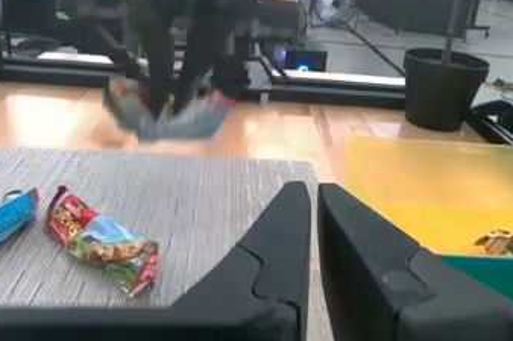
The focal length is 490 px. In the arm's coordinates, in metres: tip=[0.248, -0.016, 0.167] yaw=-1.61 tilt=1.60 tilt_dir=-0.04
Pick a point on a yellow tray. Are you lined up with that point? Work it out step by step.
Yellow tray: pixel (500, 209)
Where the gripper would land, going straight down: below the picture
Error right in the picture ≈ 0.237 m
Error up in the picture ≈ 0.342 m
Picture right, in the arm's axes = (cos(yaw), sin(yaw)) = (cos(-1.61), sin(-1.61)) = (-0.039, -0.999)
Picture up, in the arm's axes = (-sin(yaw), cos(yaw)) = (0.999, -0.039)
Move = error right * picture right + error up * picture up = 0.237 * (-0.039, -0.999) + 0.342 * (0.999, -0.039) = (0.332, -0.250) m
New position = tip + move = (0.248, -0.016) + (0.332, -0.250) = (0.580, -0.266) m
Length of the move = sqrt(0.332^2 + (-0.250)^2) = 0.416 m
Lined up (within 0.02 m)? 0.416 >= 0.02, so no
